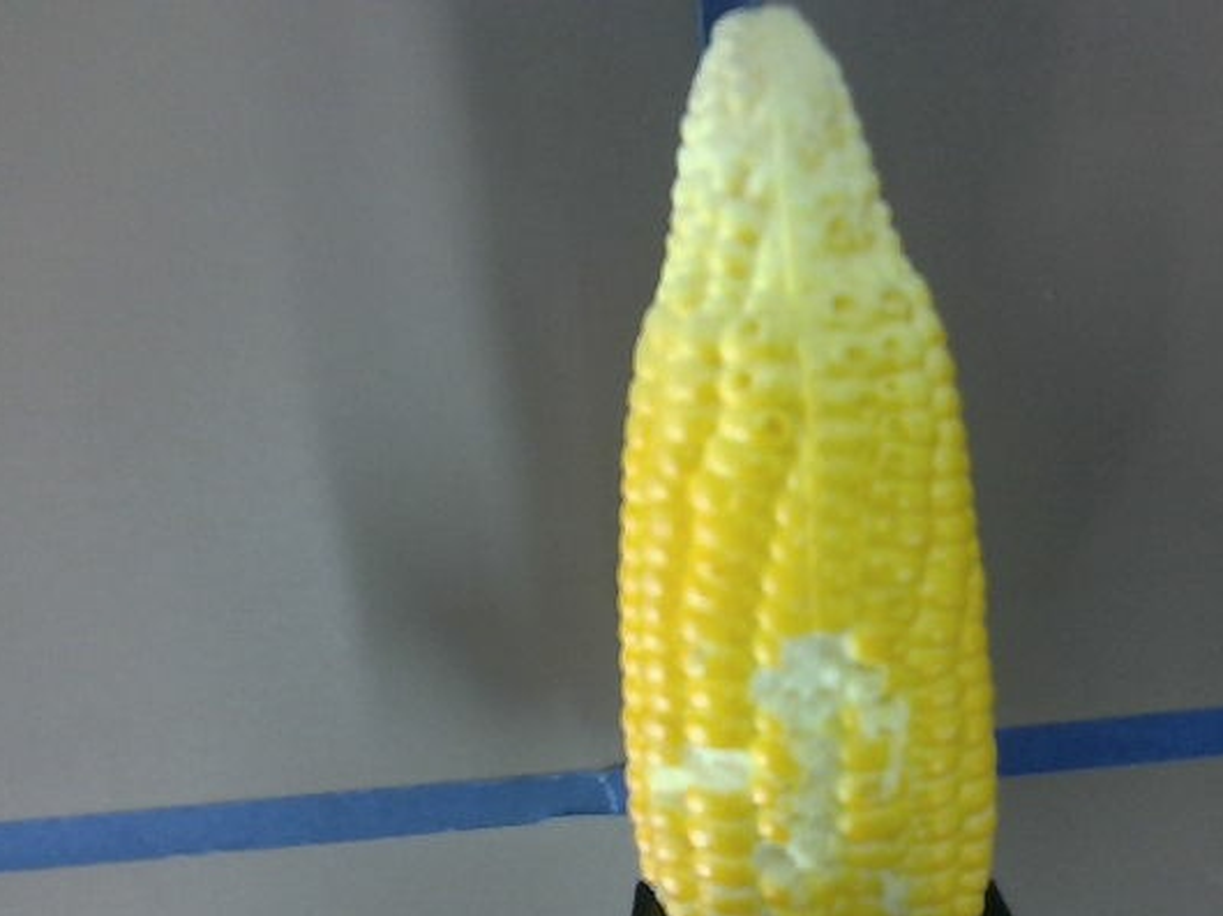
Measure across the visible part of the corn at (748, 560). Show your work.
Actual size ~ 4.2 cm
Edges: (622, 565), (977, 551)
Size in the image = sqrt((977 - 622)**2 + (565 - 551)**2) = 355 px
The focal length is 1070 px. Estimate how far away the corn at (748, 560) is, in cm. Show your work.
Distance = focal length * actual size / size in the image = 1070 * 4.2 / 355 = 12.7 cm
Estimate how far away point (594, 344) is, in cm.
17.7
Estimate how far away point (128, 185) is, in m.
0.166
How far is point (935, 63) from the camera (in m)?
0.167
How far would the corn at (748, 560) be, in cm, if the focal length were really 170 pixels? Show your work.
Distance = focal length * actual size / size in the image = 170 * 4.2 / 355 = 2.0 cm
